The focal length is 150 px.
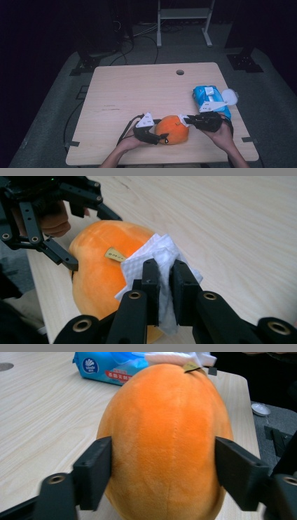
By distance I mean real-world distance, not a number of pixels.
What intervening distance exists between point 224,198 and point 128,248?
29.7cm

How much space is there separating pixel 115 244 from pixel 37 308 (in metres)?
0.29

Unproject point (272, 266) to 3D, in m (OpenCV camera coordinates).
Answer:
(0.180, 0.010, 0.218)

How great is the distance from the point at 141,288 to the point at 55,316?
0.644 ft

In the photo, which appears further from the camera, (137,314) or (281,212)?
(281,212)

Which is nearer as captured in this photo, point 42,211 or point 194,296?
point 194,296

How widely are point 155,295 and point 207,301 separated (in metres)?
0.02

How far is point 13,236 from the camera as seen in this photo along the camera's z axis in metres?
0.15

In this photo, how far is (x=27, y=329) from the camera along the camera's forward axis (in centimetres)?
25.9

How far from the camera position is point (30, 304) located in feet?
1.00

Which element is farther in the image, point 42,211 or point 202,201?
point 202,201

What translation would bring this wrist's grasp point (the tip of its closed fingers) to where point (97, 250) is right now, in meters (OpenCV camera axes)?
(-0.050, -0.014, 0.010)

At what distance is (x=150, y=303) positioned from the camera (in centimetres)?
7.3

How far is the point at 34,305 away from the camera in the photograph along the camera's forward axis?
1.002 ft

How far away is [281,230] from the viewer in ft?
0.84

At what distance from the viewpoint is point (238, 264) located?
0.744 feet

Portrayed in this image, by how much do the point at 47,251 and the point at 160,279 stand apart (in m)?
0.12

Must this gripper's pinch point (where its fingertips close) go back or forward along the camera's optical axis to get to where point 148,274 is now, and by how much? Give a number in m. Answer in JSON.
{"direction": "back", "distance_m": 0.032}

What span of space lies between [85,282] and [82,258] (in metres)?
0.03

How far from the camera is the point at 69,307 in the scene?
21.5 centimetres

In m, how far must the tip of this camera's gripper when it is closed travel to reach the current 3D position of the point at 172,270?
0.02

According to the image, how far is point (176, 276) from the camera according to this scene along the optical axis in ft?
0.28

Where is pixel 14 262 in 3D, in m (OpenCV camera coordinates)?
(-1.093, 0.021, 1.233)

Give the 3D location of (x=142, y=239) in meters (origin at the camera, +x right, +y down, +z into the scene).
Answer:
(-0.005, -0.017, 0.126)

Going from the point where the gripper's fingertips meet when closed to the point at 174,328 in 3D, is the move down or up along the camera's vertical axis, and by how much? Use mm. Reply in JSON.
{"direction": "down", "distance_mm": 32}

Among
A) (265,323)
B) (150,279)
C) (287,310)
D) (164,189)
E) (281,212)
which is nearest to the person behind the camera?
(265,323)

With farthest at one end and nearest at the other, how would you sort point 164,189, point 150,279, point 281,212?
point 164,189
point 281,212
point 150,279
